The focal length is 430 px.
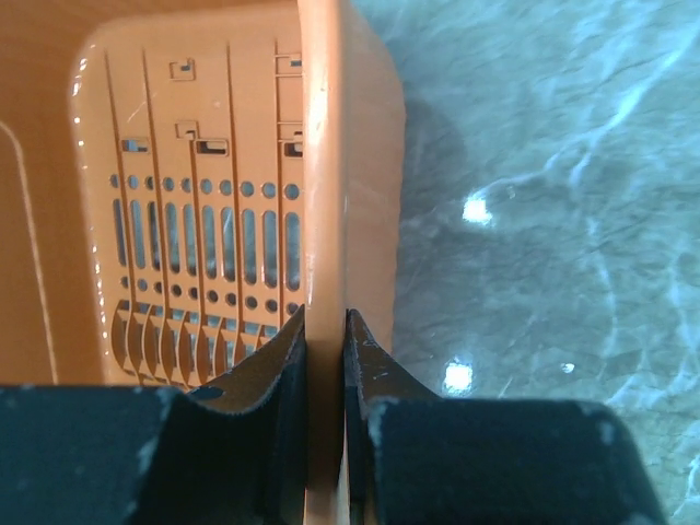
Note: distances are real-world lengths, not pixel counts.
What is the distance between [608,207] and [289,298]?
0.20m

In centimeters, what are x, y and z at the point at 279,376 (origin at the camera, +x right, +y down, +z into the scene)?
(-1.4, 2.2, 8.6)

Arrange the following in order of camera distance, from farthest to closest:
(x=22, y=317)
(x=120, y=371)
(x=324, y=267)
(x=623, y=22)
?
(x=120, y=371) → (x=22, y=317) → (x=623, y=22) → (x=324, y=267)

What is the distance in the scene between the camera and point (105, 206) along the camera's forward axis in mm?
298

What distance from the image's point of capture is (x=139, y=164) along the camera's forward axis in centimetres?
28.4

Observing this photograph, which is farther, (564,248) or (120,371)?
(120,371)

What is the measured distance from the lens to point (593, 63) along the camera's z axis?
24.0cm

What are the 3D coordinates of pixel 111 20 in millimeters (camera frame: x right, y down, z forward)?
(-150, -155, 267)

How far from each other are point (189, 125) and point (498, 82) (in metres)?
0.19

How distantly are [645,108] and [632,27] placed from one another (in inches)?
1.75

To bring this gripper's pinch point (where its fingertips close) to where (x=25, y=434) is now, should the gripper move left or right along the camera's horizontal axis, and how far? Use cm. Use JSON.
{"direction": "left", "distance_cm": 1.8}

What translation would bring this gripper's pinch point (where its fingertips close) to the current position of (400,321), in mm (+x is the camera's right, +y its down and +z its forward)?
(42, 21, 148)

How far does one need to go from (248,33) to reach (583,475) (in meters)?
0.27

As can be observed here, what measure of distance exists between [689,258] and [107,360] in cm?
38.8

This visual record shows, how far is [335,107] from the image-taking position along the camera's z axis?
4.13 inches

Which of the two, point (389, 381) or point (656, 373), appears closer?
point (389, 381)

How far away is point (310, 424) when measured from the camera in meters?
0.04

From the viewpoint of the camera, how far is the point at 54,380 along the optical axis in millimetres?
290

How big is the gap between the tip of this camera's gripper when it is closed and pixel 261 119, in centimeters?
15.5

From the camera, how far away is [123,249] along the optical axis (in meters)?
0.30

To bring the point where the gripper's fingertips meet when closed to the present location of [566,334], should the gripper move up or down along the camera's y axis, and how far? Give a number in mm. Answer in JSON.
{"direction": "down", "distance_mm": 25}

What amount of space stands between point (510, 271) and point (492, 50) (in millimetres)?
135

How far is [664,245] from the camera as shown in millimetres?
240

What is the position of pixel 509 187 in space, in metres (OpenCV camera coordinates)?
(0.099, -0.048, 0.263)

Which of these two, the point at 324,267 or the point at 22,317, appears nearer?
the point at 324,267

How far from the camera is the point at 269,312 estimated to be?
27.4 cm

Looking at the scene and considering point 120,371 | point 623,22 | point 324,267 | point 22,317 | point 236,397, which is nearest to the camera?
point 236,397
